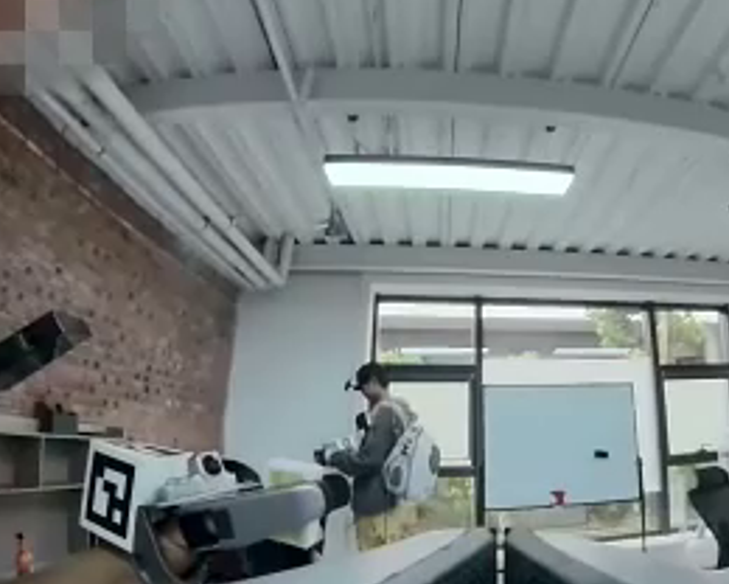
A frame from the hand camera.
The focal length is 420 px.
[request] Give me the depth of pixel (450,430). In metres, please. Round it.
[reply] 3.4
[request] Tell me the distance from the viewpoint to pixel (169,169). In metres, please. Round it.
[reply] 2.1
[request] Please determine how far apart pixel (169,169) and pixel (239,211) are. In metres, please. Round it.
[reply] 1.2
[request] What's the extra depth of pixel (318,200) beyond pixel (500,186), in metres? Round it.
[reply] 1.1
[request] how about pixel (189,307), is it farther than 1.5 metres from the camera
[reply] yes
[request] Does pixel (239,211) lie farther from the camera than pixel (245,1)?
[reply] yes
